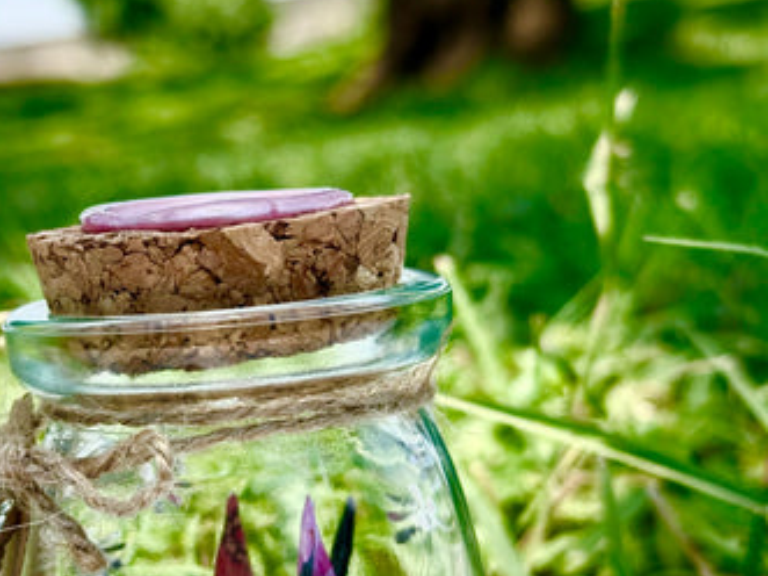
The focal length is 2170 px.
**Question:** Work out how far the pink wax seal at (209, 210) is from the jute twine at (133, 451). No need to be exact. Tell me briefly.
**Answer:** I'd say 3 cm.

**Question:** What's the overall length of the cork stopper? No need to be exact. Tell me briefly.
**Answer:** 4 cm, roughly.

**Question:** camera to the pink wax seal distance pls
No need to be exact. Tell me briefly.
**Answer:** Roughly 26 cm from the viewpoint.

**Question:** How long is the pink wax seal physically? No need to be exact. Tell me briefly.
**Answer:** Around 3 cm long.

